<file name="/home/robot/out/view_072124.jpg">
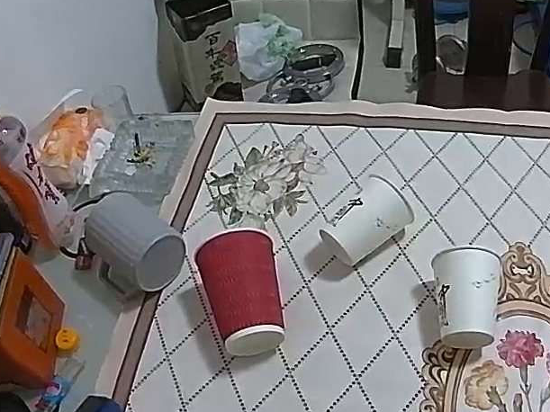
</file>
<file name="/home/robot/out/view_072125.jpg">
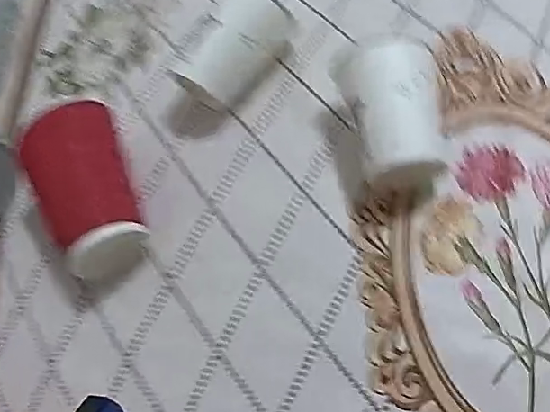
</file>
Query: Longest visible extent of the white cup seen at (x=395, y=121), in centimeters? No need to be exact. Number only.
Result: 10
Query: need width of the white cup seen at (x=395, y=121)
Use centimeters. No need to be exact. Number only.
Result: 6
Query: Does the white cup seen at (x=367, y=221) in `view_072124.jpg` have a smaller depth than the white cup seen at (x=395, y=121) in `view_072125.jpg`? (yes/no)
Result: no
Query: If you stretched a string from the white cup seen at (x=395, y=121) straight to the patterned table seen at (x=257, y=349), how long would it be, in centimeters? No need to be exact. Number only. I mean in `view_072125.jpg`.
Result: 17
